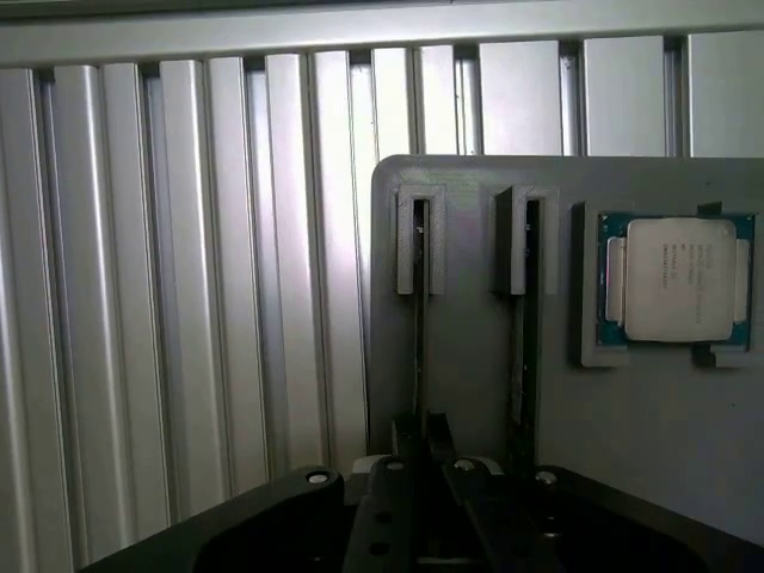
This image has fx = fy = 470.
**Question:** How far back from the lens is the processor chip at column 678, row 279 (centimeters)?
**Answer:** Roughly 16.0 cm from the viewpoint.

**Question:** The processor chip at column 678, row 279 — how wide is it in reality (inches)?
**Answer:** Probably around 1.5 in.

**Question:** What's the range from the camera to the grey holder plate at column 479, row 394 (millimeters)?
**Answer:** Its depth is about 176 mm.

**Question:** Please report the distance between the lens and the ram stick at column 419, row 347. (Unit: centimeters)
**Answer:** Looks like 17.3 cm.

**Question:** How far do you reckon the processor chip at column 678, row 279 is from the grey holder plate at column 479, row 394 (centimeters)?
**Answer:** Roughly 8.0 cm.

